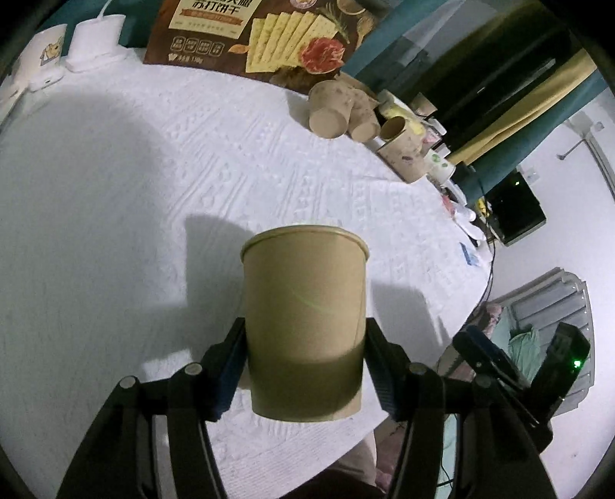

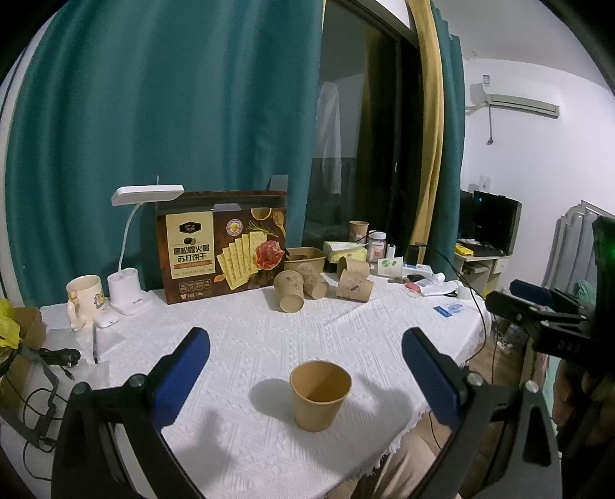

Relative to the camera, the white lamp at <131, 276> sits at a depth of 18 in.
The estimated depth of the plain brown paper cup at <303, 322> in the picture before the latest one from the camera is 3 in.
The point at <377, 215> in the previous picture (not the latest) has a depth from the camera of 11 in.
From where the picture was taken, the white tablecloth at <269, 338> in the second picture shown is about 17 in away.
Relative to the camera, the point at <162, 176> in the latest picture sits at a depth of 19 in.
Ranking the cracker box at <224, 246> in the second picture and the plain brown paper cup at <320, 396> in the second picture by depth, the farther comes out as the cracker box.
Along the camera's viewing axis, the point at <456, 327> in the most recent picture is 19 in out.
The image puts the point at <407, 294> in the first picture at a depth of 10 in.
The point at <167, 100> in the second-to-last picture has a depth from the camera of 7 in.
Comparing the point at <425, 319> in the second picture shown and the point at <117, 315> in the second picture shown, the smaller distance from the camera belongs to the point at <117, 315> in the second picture shown.
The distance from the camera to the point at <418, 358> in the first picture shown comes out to 9 in.
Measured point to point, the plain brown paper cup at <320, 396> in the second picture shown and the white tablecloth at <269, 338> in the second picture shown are 7 in apart.
